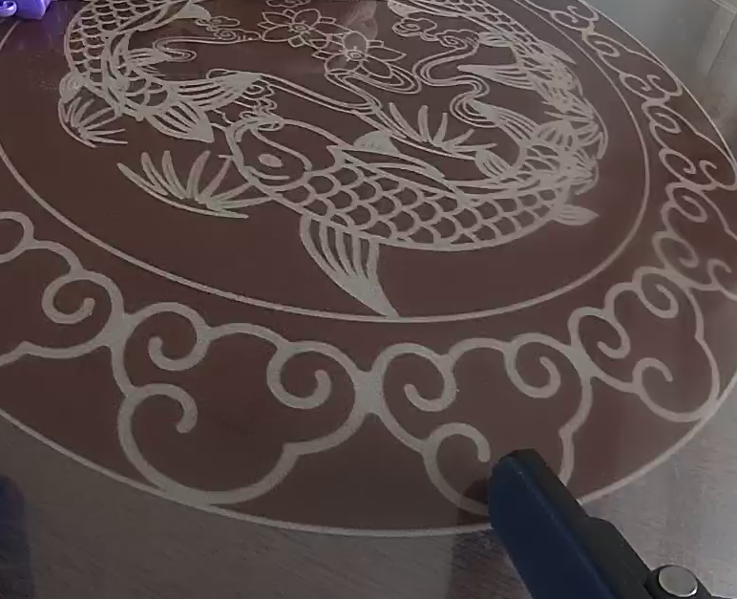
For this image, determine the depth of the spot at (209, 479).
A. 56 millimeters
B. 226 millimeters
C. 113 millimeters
C
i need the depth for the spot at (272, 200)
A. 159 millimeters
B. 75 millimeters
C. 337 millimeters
A
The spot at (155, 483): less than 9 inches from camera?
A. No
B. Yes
B
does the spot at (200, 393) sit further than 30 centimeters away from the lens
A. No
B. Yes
A
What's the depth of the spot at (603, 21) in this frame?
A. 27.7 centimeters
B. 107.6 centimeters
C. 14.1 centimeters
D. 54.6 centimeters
A
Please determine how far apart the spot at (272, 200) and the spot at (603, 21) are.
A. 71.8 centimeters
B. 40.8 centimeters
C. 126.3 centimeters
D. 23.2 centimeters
D
